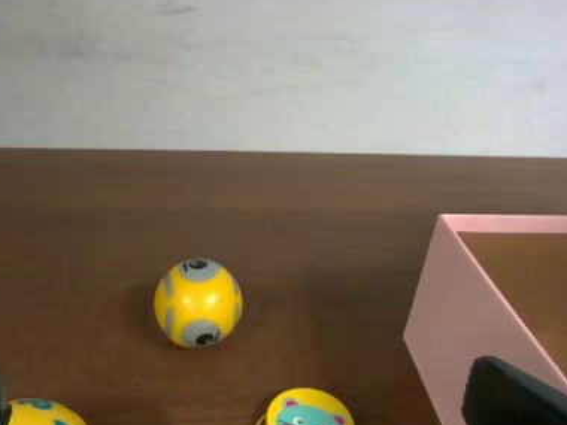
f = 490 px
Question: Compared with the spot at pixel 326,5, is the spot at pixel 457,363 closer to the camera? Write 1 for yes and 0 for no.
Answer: 1

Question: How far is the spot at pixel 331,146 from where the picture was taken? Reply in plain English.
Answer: Roughly 639 mm.

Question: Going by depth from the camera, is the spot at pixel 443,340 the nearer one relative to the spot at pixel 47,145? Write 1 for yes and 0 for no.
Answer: 1

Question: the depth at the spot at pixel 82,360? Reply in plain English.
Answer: The spot at pixel 82,360 sits about 307 mm away.

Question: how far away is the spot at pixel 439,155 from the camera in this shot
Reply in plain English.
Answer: Depth: 667 mm.

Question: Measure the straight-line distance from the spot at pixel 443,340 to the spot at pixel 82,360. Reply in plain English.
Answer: About 228 mm.

